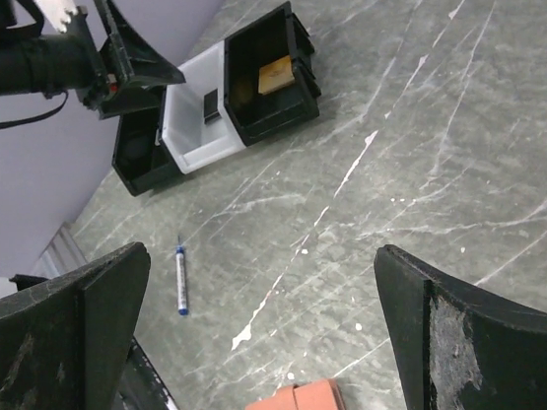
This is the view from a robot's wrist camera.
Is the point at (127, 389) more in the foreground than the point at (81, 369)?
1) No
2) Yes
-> 1
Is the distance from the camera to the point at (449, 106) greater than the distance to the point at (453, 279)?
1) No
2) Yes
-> 2
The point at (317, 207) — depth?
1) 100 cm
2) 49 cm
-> 2
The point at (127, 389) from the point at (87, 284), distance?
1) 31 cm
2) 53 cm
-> 2
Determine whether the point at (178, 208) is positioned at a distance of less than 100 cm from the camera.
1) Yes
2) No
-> 1
